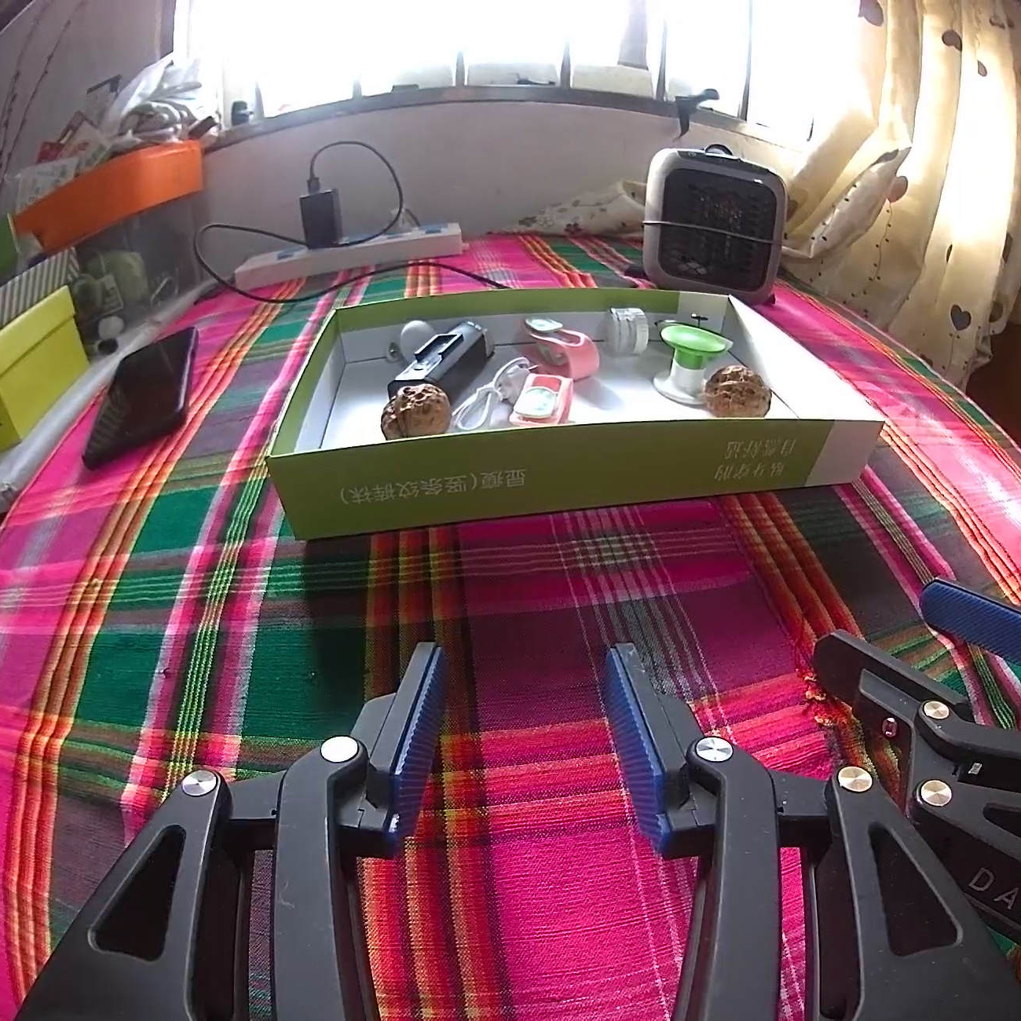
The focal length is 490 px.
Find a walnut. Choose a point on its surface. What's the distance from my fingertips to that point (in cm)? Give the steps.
Where the fingertips would meet: at (523, 661), depth ≈ 13.1 cm
Walnut: at (418, 409), depth ≈ 17.2 cm
Forward = object depth - fingertip depth = 17.2 - 13.1 = 4.1 cm
Right of the fingertips ≈ -3.9 cm
Down from the fingertips ≈ -8.1 cm
Total distance = √(forward² + right² + down²) = √(4.1² + (-3.9)² + (-8.1)²) = 9.9 cm
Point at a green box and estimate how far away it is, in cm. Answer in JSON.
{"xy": [344, 480], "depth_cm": 14.1}
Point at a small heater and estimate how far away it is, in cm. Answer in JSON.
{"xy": [715, 214], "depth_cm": 30.2}
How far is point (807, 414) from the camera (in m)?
0.21
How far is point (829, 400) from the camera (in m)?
0.19
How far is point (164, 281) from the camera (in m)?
0.42
